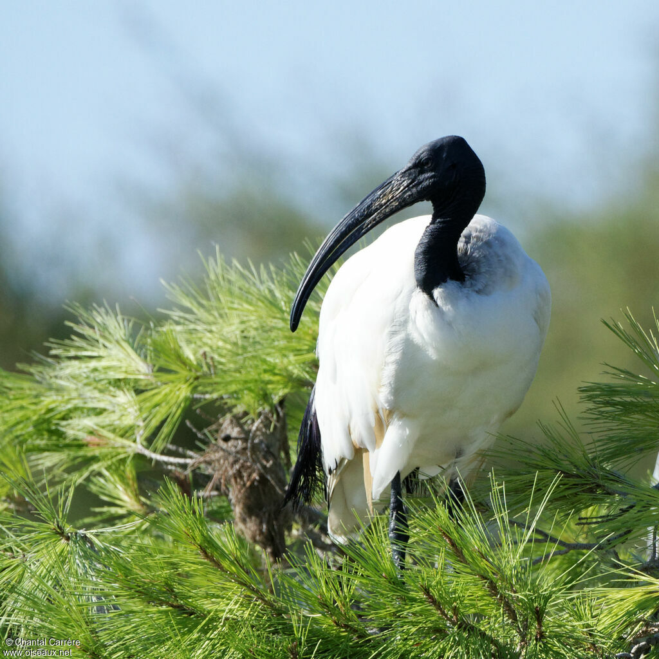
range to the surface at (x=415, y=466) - 114.1 centimetres
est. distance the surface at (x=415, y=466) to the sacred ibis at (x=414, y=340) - 18.4 centimetres
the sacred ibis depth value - 99.7 centimetres
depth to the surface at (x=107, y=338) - 116.2 centimetres
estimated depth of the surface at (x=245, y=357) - 110.2 centimetres
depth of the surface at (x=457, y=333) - 96.9 centimetres
